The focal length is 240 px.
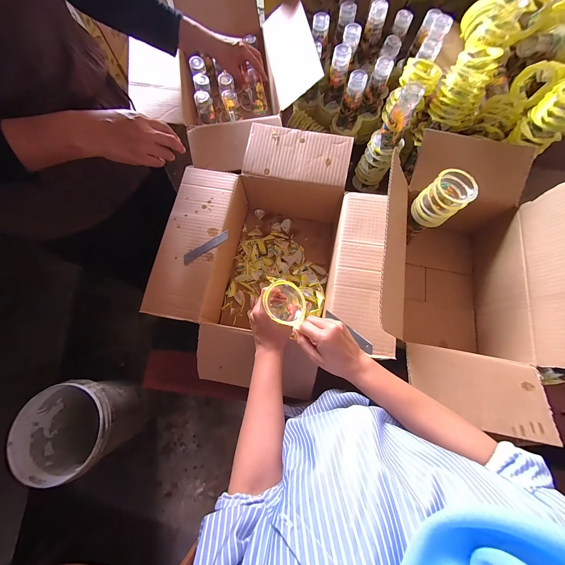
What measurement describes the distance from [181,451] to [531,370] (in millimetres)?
1246

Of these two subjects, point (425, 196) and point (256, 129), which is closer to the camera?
point (425, 196)

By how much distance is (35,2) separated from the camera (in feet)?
1.038

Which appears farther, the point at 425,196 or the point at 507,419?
the point at 425,196

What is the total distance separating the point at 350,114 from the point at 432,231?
373 millimetres

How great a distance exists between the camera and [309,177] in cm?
51.3

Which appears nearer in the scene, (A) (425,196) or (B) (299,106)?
(A) (425,196)

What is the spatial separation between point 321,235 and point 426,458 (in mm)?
475

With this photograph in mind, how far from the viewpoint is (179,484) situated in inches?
40.30

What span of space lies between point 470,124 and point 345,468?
750 millimetres

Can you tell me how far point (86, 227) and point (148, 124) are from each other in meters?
0.229

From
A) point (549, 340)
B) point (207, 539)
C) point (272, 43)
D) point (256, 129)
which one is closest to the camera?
point (207, 539)

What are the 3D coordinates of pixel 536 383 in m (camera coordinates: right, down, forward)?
(0.429, 0.171, 0.402)

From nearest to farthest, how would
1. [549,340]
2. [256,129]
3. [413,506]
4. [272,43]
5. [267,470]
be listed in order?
[413,506] < [267,470] < [549,340] < [256,129] < [272,43]

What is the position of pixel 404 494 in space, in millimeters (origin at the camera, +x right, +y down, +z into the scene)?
(100, 173, 194)

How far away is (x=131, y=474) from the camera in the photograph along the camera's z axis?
1066 millimetres

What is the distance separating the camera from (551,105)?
1.463ft

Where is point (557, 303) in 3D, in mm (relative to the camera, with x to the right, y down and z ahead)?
(479, 37, 415)

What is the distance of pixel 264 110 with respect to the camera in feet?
2.267

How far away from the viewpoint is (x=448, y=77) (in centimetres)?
48.7

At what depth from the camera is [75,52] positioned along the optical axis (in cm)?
35.6

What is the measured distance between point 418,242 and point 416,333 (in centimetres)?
26.8

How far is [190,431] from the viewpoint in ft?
3.522
